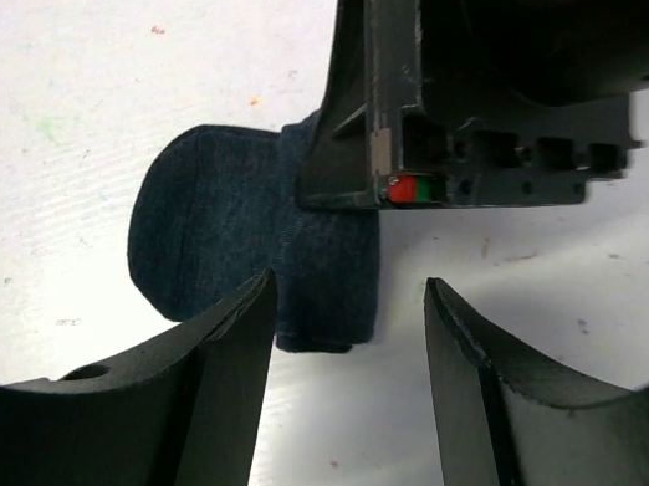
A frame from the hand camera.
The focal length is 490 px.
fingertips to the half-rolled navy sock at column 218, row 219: 8 cm.
